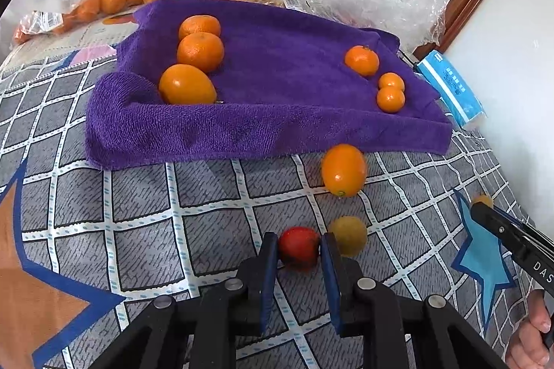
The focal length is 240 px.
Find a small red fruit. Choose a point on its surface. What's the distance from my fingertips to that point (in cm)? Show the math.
Where the fingertips would meet: pixel (297, 241), depth ≈ 13.1 cm
Small red fruit: pixel (299, 242), depth ≈ 11.2 cm
Ahead = object depth − fingertip depth = 11.2 − 13.1 = -1.9 cm
Right of the fingertips ≈ 0.1 cm
Down from the fingertips ≈ -0.4 cm
Total distance = √(ahead² + right² + down²) = √((-1.9)² + 0.1² + (-0.4)²) = 1.9 cm
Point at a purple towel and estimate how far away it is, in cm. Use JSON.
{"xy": [290, 96], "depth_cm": 19.7}
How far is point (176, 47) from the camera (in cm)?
17.2
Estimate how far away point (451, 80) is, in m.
0.335
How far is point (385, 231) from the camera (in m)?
0.161
